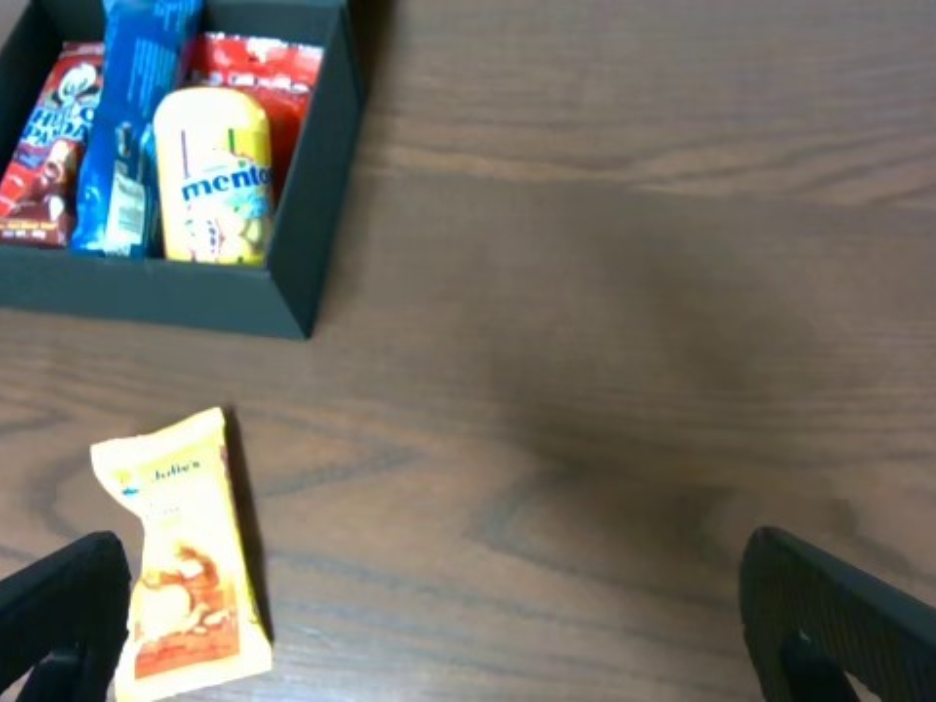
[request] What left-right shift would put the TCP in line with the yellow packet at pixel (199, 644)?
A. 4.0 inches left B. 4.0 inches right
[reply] A
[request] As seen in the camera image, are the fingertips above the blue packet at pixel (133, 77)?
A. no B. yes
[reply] A
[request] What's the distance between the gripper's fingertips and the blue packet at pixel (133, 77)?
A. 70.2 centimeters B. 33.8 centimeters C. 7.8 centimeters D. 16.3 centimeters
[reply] B
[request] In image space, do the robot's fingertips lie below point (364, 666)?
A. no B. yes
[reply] A
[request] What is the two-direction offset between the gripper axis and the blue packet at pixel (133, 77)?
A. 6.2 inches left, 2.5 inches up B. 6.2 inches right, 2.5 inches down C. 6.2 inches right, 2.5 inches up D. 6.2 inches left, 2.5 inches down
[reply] A
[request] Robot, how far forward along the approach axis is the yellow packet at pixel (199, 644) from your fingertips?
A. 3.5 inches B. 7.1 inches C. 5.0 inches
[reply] C
